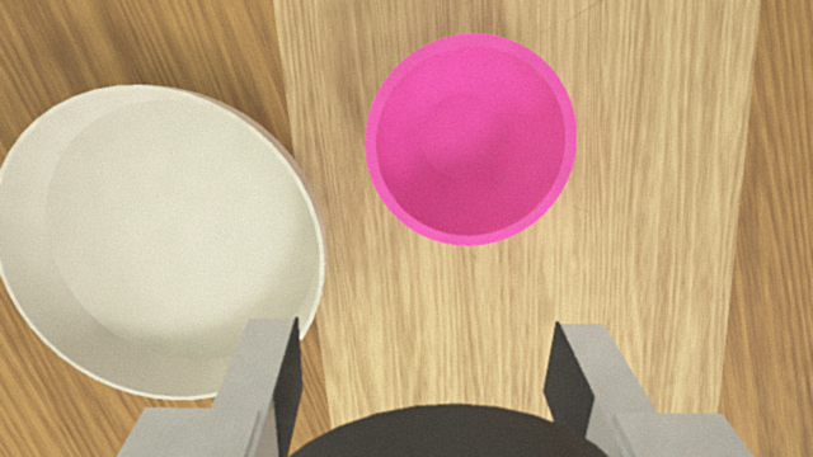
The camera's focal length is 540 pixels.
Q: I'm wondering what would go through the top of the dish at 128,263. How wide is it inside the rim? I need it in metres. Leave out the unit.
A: 0.141
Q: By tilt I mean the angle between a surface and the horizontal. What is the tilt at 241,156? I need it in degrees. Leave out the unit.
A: 0
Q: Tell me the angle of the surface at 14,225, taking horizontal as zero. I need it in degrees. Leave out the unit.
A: 82
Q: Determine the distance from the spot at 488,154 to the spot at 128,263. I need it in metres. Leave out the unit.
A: 0.181
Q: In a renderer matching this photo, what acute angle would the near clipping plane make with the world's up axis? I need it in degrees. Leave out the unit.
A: 73
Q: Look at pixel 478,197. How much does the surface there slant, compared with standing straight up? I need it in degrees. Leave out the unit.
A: 44
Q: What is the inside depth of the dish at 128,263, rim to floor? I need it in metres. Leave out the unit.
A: 0.025
